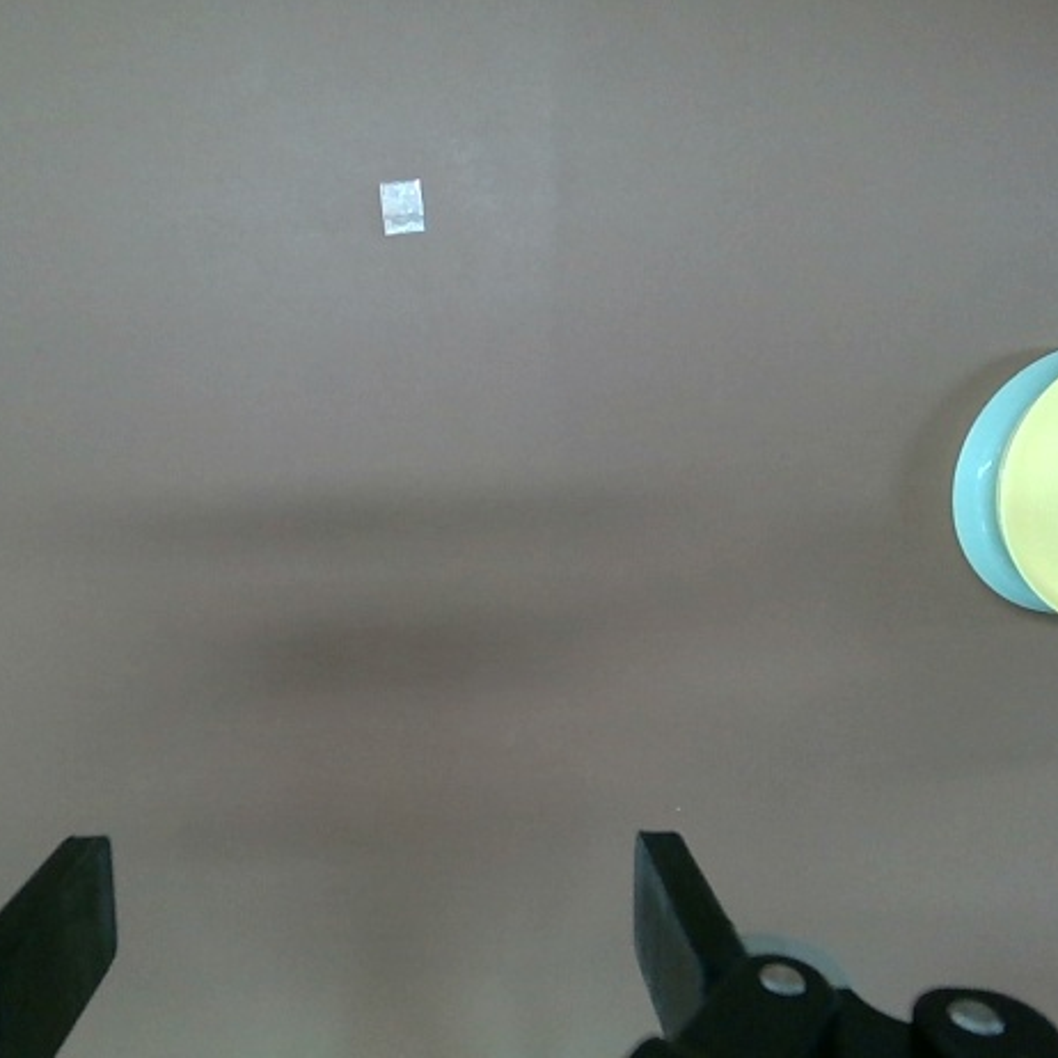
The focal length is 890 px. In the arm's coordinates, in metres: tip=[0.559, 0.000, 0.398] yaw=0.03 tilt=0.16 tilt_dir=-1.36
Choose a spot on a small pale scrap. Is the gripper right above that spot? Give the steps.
Small pale scrap: pixel (401, 198)
Going straight down, the gripper lands at: (395, 463)
Error right in the picture ≈ 0.008 m
Error up in the picture ≈ 0.159 m
Picture right, in the arm's axes = (cos(yaw), sin(yaw)) = (cos(0.03), sin(0.03)) = (1.000, 0.030)
Picture up, in the arm's axes = (-sin(yaw), cos(yaw)) = (-0.030, 1.000)
Move = error right × picture right + error up × picture up = 0.008 × (1.000, 0.030) + 0.159 × (-0.030, 1.000) = (0.003, 0.159) m
Goal = tip + move = (0.559, 0.000) + (0.003, 0.159) = (0.562, 0.159) m
Distance to move = √(0.003² + 0.159²) = 0.159 m
Lined up (within 0.02 m)? 0.159 ≥ 0.02, so no
